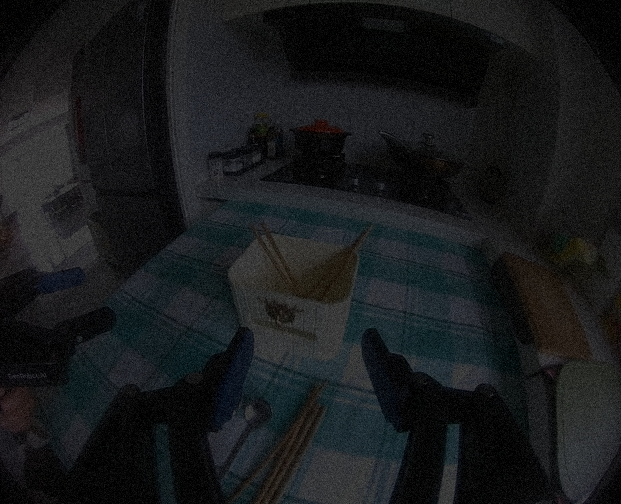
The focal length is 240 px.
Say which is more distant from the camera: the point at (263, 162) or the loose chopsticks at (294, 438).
The point at (263, 162) is more distant.
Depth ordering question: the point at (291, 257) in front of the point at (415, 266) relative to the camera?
Yes
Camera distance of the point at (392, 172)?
Approximately 100.1 cm.
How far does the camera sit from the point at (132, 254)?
That's 121.6 cm.
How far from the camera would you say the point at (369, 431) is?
Around 25.1 cm.
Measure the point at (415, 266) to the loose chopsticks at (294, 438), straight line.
45.2 cm or so.
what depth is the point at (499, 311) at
It's 40.5 cm away.
